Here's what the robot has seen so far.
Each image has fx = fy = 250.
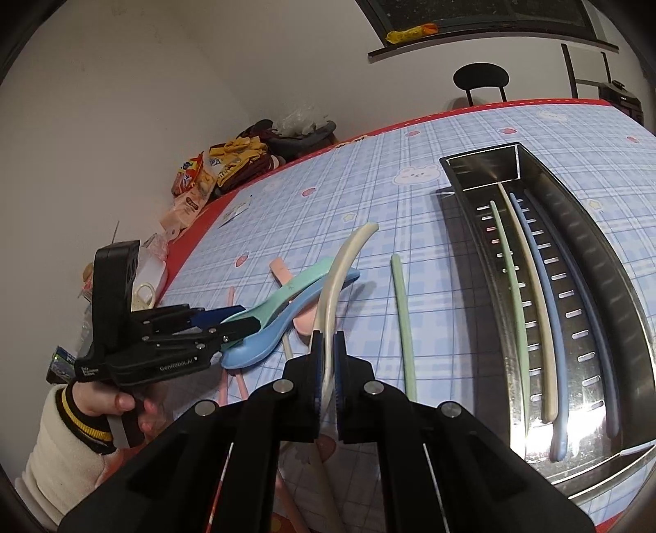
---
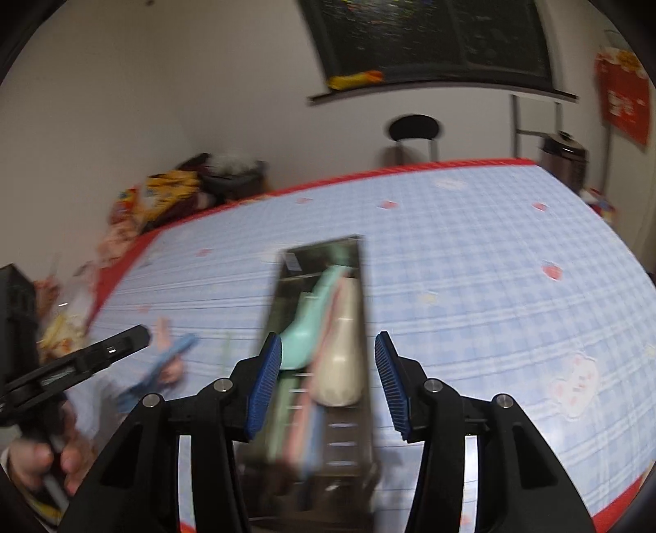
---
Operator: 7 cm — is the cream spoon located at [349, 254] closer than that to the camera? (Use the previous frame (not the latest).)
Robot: No
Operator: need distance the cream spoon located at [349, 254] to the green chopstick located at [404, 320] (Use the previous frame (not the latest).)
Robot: 6.8 cm
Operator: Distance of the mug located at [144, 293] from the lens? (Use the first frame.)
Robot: 39.3 cm
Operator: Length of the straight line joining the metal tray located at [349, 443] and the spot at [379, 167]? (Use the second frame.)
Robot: 126.4 cm
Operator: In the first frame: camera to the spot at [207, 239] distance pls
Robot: 53.3 cm
